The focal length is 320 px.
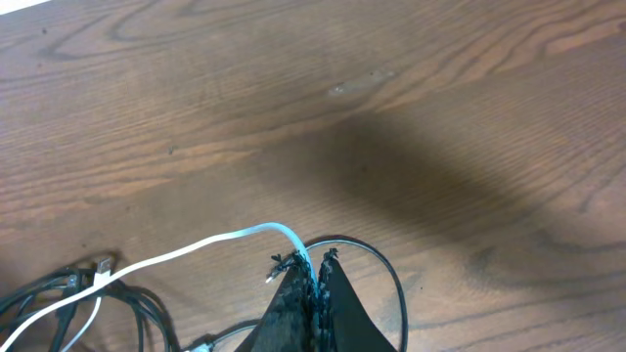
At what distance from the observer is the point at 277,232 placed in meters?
0.33

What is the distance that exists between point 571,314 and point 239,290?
1.018ft

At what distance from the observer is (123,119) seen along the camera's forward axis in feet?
1.28

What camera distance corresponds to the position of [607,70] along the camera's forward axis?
36.9 cm

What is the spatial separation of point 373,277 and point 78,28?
0.52 m

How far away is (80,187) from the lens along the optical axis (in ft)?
1.19

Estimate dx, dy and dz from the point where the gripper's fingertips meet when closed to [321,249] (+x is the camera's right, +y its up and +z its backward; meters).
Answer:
(0.011, -0.041, -0.226)

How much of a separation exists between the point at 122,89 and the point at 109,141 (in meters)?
0.07

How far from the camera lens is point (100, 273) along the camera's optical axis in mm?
325

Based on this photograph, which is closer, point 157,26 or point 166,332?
point 166,332

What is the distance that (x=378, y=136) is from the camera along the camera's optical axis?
36.0cm

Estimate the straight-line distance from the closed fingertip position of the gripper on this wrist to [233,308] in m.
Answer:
0.24

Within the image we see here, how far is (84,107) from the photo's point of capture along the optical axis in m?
0.40

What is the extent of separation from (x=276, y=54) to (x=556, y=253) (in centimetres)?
38.0

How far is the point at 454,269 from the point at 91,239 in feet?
1.24

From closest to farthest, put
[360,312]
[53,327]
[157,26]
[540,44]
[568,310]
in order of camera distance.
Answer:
[360,312] < [568,310] < [53,327] < [540,44] < [157,26]

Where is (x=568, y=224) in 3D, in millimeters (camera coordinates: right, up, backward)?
(258, -50, -314)

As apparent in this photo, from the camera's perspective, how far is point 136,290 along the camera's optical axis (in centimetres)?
31.9

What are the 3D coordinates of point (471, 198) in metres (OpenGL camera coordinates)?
(0.168, -0.025, -0.329)

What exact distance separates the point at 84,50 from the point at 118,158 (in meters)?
0.18

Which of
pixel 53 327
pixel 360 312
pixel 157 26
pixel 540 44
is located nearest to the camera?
pixel 360 312

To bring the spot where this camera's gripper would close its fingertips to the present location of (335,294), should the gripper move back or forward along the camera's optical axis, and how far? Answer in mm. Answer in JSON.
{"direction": "back", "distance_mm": 24}

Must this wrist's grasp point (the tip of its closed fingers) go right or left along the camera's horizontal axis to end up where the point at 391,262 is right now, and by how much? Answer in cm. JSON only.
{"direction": "right", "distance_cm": 8.1}

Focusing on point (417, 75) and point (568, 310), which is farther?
point (417, 75)

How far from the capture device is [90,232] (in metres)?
0.34

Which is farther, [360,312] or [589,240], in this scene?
[589,240]

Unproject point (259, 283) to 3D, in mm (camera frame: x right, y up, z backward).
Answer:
(-50, -108, -314)
